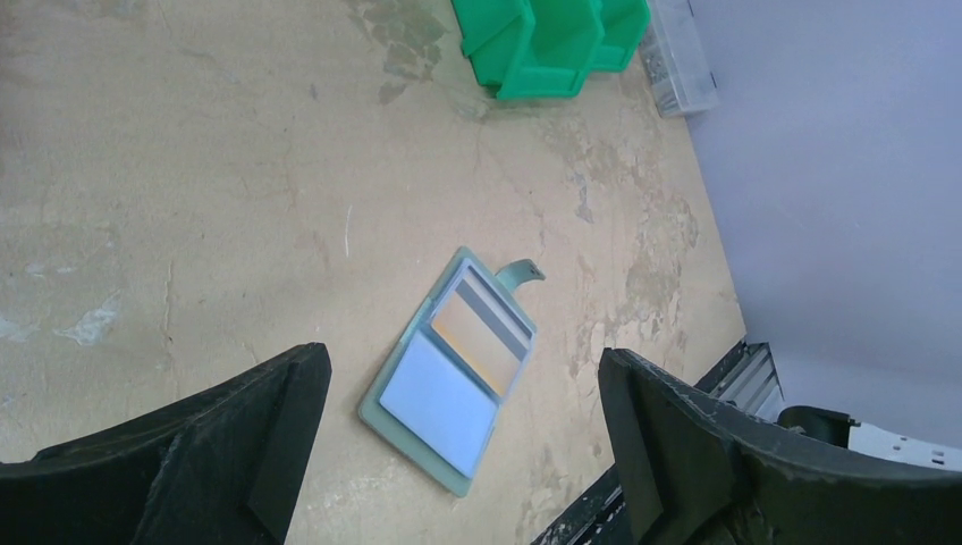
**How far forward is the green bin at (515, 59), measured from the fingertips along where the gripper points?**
About 0.326 meters

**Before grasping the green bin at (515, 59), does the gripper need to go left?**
No

